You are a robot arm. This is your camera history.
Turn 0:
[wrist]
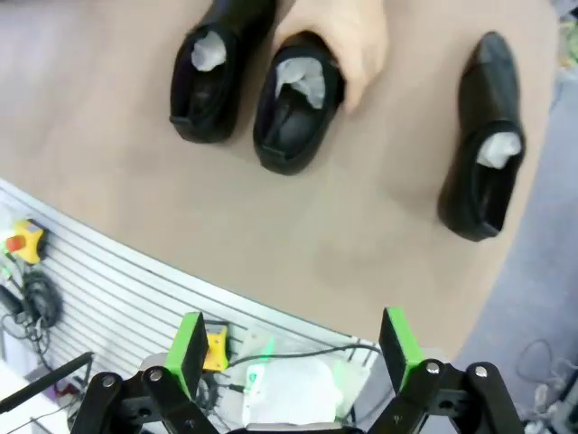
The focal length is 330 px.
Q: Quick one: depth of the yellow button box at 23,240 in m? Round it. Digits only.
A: 0.56
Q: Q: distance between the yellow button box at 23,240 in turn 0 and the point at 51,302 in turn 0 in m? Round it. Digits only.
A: 0.16
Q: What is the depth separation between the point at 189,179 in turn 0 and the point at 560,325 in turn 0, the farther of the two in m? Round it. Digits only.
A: 0.82
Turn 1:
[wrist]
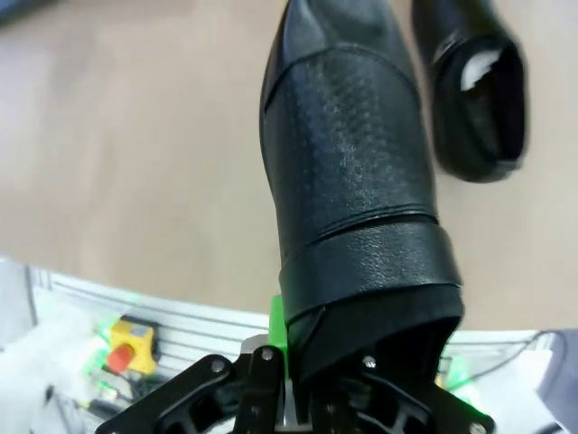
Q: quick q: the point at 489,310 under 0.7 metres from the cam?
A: Yes
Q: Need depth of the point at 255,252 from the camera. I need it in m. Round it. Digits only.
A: 0.34
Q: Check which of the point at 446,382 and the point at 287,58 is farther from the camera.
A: point at 446,382
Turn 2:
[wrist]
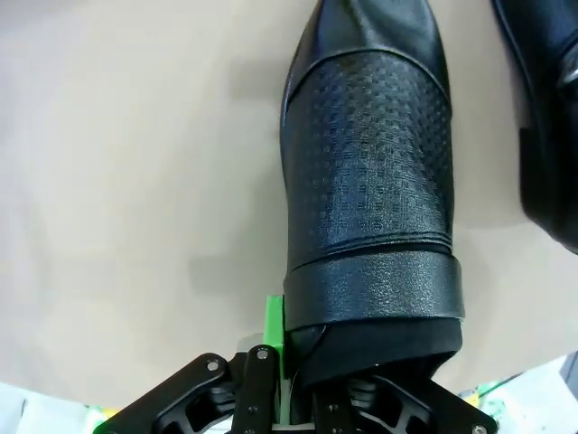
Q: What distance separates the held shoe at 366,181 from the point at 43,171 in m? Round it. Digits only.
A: 0.19
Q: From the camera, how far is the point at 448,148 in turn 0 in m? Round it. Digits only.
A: 0.37
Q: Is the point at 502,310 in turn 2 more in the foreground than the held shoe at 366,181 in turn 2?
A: No
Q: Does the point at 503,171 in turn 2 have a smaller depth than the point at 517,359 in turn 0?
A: Yes
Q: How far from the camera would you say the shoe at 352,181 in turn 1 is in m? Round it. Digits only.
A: 0.10
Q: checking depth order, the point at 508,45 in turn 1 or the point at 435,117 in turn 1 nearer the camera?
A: point at 508,45 in turn 1
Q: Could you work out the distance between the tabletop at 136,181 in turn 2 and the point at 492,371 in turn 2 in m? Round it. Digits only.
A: 0.34
